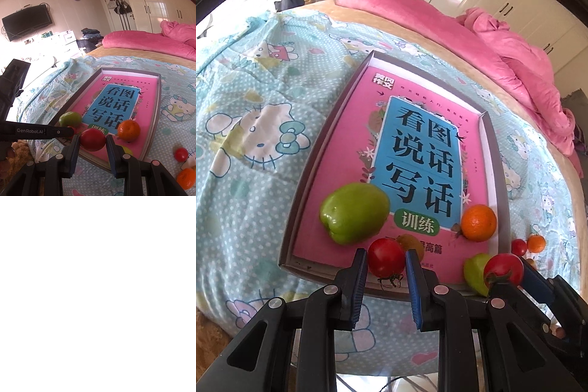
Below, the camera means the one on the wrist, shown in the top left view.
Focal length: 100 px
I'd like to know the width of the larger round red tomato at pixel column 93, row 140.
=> 30 mm.
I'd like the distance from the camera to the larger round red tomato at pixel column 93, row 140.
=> 110 mm.
